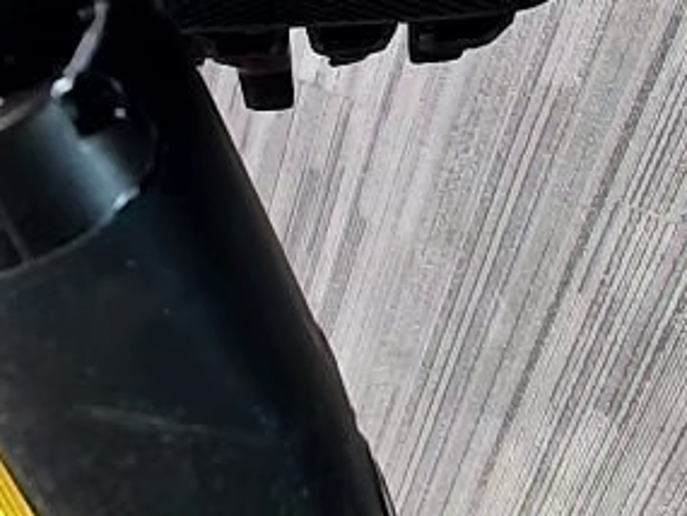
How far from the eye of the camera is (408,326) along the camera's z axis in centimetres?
86.5

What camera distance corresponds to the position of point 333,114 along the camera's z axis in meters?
0.91

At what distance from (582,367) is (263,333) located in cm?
70.4

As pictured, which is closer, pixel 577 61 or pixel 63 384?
pixel 63 384

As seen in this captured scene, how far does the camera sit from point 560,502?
763 mm

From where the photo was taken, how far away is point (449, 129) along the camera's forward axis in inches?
31.58

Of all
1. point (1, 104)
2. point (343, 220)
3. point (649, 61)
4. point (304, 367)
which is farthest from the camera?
point (343, 220)

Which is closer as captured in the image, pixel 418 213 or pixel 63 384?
pixel 63 384

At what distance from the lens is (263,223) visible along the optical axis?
7.9cm

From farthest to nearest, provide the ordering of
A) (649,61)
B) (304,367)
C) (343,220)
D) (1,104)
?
(343,220)
(649,61)
(304,367)
(1,104)

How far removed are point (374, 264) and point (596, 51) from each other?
0.34 metres

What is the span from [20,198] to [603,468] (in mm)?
748

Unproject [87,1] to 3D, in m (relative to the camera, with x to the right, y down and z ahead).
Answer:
(-0.022, -0.022, 0.060)

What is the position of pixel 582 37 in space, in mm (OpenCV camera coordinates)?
(219, -207, 699)

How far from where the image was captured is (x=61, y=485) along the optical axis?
0.248 ft

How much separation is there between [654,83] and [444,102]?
0.21 meters

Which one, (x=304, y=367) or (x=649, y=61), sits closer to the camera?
(x=304, y=367)

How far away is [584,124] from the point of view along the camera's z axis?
707mm

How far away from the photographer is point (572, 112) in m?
0.71

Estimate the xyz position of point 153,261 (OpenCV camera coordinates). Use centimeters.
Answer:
(-1.8, 0.0, 6.7)

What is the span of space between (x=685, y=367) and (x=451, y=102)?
13.30 inches

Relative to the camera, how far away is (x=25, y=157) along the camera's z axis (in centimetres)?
5.9

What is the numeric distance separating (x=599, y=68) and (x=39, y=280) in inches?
27.63
